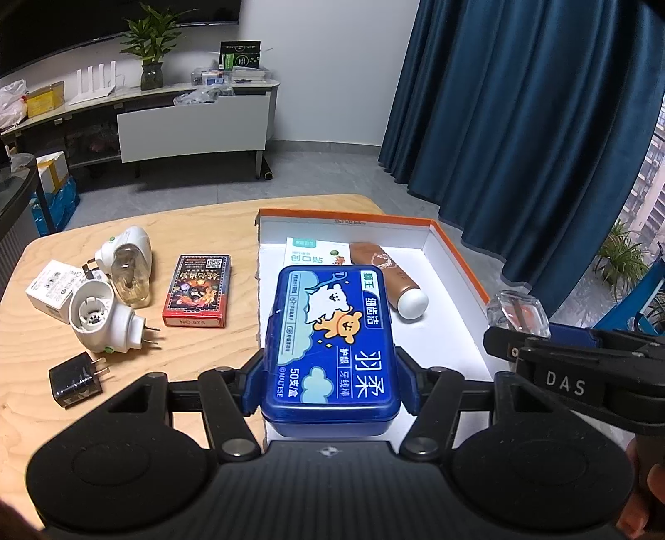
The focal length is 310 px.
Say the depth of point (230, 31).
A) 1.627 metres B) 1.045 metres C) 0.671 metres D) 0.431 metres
B)
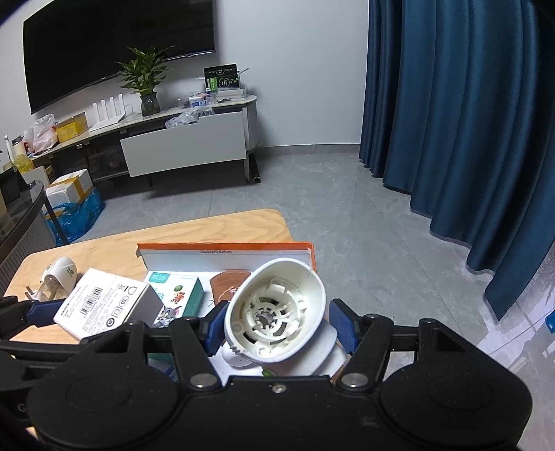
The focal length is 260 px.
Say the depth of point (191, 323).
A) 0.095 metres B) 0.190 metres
A)
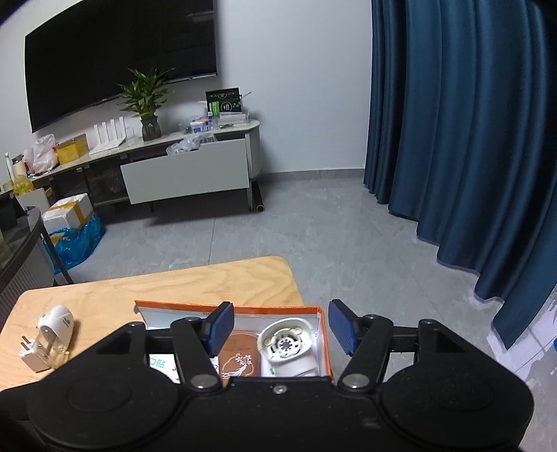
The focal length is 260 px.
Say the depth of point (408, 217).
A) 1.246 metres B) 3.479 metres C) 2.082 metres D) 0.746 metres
A)
